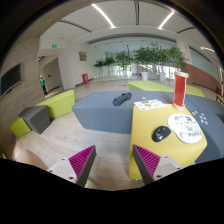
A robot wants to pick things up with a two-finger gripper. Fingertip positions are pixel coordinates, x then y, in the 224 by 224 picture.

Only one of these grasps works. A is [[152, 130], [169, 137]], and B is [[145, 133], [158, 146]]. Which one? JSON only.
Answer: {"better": "A", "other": "slips"}

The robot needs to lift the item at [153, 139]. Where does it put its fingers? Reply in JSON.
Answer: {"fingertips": [[153, 129], [167, 139]]}

